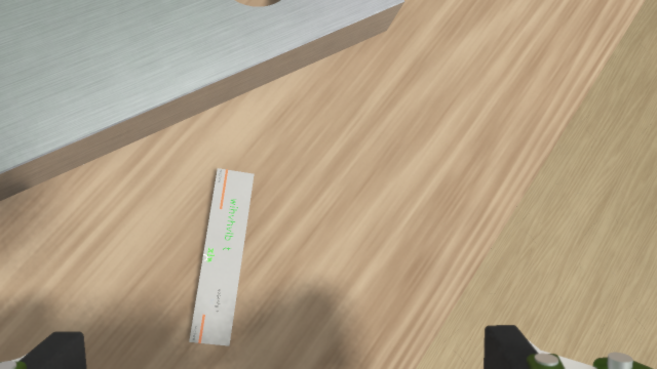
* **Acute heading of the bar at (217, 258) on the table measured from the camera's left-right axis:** 84°
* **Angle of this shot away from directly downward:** 18°
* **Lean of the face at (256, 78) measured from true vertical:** 0°
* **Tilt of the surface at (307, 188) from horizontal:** 0°
